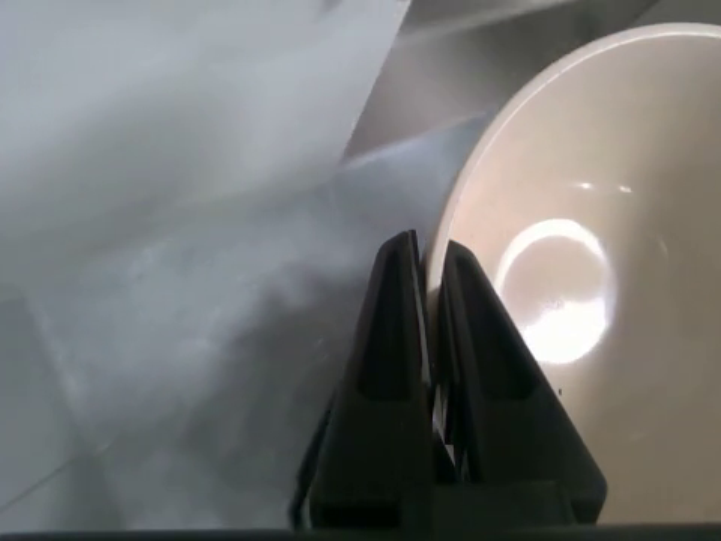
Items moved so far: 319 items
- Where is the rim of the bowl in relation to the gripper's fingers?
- Between the two fingers
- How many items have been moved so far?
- 319 items
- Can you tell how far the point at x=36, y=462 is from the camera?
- 548 millimeters.
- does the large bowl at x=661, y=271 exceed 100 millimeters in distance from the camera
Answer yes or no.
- Yes.
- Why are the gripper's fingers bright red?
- They aren't red; they're black.
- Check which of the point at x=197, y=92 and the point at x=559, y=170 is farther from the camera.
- The point at x=197, y=92.
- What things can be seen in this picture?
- A shiny cream bowl, black gripper fingers, a grey surface and a pale white object at the upper left.
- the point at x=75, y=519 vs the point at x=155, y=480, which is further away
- The point at x=155, y=480.
